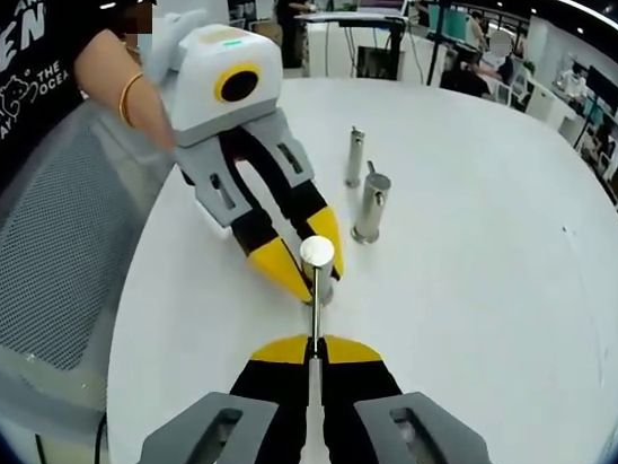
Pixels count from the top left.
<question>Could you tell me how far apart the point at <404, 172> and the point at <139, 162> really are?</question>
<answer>35.3 centimeters</answer>
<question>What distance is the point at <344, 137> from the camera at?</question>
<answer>31.7 centimeters</answer>
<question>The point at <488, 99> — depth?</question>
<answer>156.1 centimeters</answer>
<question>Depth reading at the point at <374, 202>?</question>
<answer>17.1 centimeters</answer>
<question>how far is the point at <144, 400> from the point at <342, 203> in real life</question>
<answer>26.3 centimeters</answer>
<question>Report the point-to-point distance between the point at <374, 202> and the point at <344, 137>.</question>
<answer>18.4 centimeters</answer>
